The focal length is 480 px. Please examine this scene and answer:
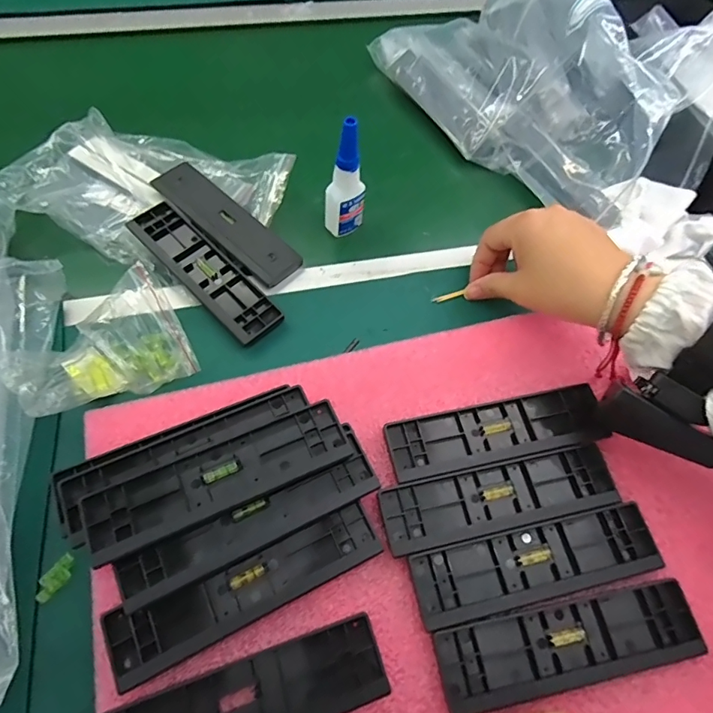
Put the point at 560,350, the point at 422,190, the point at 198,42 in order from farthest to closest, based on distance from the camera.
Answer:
the point at 198,42 → the point at 422,190 → the point at 560,350

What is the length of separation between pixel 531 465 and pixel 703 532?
12.1 centimetres

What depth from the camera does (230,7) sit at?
0.60 metres

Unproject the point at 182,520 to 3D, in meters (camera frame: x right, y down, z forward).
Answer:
(-0.103, 0.097, 0.282)

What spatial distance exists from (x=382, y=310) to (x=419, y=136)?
0.25 metres

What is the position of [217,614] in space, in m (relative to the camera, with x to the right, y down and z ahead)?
(-0.080, 0.147, 0.273)

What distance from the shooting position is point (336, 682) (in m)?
0.27

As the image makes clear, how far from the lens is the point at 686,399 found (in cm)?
28.9

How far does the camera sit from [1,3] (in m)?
0.60

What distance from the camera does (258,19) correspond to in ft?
1.97

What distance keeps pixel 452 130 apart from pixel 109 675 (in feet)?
1.77

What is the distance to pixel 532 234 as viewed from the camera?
13.62 inches

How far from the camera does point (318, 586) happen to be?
292 millimetres

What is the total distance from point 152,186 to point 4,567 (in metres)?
0.33

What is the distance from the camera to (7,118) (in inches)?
20.70

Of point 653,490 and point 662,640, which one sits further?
point 653,490

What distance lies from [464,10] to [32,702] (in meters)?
0.80

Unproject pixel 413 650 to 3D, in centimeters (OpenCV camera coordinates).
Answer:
(3.3, 17.1, 27.8)

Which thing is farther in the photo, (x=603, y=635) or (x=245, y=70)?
(x=245, y=70)

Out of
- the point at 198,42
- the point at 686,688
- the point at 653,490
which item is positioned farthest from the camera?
the point at 198,42

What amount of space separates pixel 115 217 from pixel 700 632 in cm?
54.5

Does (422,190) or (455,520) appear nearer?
(455,520)

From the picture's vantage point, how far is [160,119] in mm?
613
